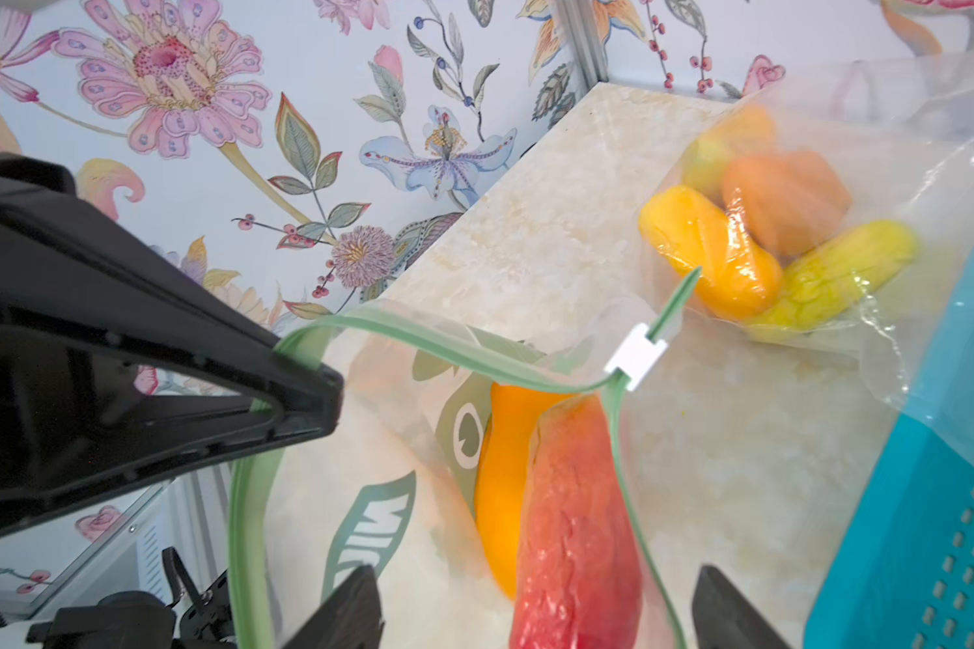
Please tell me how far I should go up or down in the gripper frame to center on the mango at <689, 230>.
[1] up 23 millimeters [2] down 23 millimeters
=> 1
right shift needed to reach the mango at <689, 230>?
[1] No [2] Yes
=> 2
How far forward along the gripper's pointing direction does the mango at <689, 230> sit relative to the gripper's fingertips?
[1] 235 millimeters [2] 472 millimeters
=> 1
